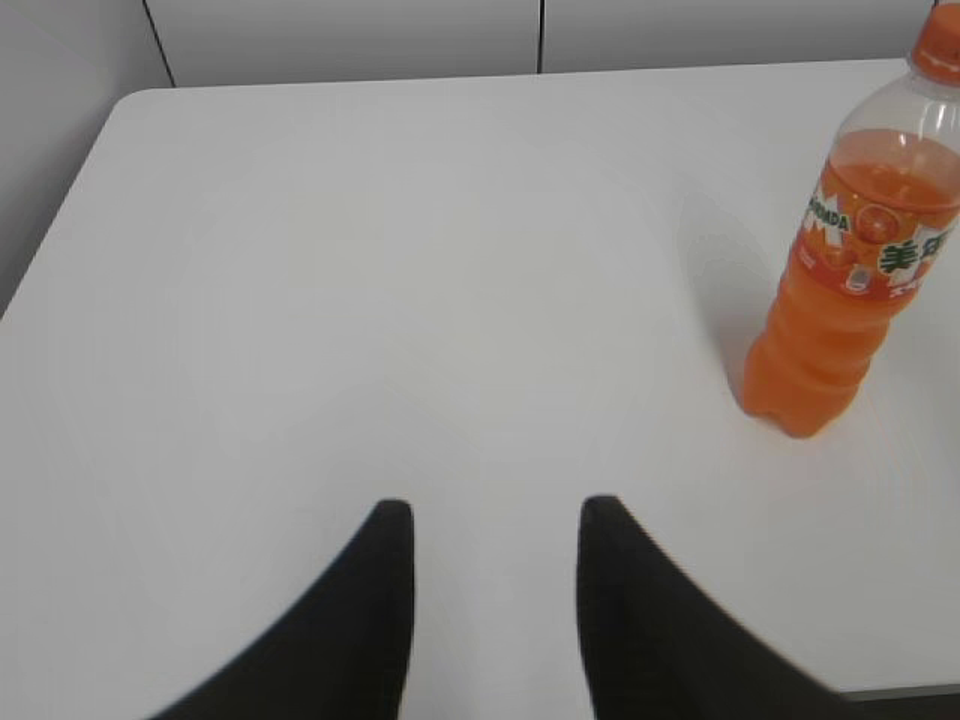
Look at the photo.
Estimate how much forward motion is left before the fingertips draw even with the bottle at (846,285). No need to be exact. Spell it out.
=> twenty-three centimetres
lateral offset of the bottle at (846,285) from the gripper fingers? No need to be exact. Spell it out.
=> sixteen centimetres right
